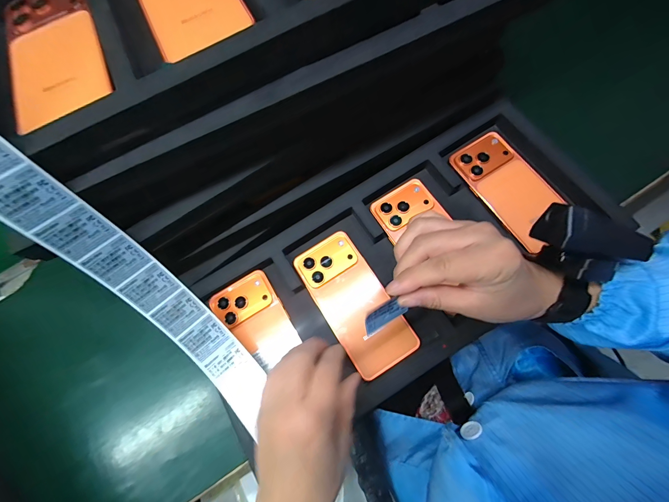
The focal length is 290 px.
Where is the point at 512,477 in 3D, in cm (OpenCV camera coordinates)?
(14.1, 17.9, 22.8)

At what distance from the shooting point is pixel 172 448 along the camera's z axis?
321 mm

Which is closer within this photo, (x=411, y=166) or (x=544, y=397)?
(x=544, y=397)

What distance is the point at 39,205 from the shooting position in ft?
0.673

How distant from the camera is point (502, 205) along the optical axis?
0.344 m

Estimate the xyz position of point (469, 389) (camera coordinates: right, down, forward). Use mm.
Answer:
(188, 192, 398)

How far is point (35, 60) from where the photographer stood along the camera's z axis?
0.753 ft

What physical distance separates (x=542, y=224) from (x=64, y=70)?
38.0cm

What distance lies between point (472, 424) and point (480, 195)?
252 millimetres

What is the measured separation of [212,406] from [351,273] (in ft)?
0.736

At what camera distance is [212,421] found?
330 millimetres

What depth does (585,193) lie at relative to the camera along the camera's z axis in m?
0.332

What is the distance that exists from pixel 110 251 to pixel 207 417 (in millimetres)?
214

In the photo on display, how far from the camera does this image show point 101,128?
200mm

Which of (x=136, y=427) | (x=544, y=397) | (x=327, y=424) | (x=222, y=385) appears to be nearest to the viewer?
(x=327, y=424)

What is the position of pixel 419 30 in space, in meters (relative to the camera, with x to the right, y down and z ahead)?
(0.066, -0.170, 0.222)

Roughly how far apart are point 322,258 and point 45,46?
0.303 meters

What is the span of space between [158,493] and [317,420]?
268 mm

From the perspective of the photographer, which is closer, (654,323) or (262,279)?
(654,323)

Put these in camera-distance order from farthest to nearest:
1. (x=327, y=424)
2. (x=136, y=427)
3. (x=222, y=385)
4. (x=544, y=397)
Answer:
(x=136, y=427)
(x=222, y=385)
(x=544, y=397)
(x=327, y=424)

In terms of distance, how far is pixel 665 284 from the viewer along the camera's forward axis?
203 millimetres

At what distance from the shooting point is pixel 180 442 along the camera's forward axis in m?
0.324

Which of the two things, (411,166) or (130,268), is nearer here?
(130,268)
